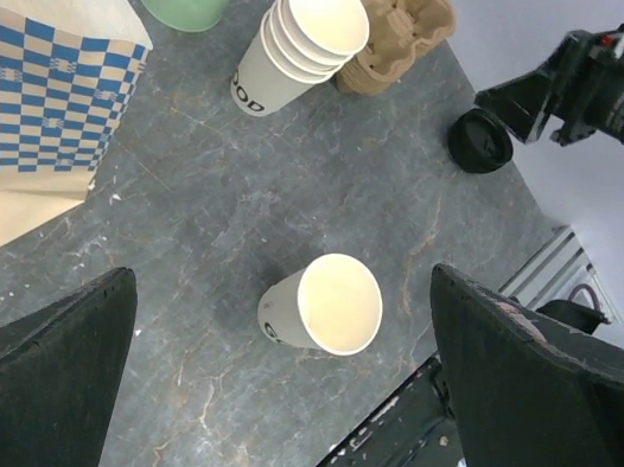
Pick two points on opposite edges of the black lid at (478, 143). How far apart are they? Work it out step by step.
Physical size: about 9.1 cm
Endpoints: (462, 115), (494, 171)
Apparent size = sqrt((494 - 462)^2 + (171 - 115)^2) = 64 px
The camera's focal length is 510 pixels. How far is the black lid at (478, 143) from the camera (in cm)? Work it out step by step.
Distance from the camera = focal length * physical size / apparent size = 510 * 9.1 / 64 = 72.5 cm
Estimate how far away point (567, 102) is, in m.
0.437
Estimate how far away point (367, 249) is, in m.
0.619
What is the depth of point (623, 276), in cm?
80.9
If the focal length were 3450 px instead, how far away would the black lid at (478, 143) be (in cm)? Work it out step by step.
Distance from the camera = focal length * physical size / apparent size = 3450 * 9.1 / 64 = 490.5 cm
